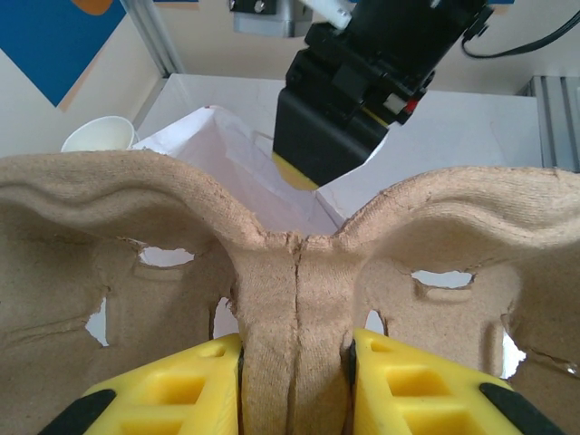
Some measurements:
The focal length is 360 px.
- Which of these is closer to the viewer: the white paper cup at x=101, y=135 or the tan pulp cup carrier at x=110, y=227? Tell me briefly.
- Looks like the tan pulp cup carrier.
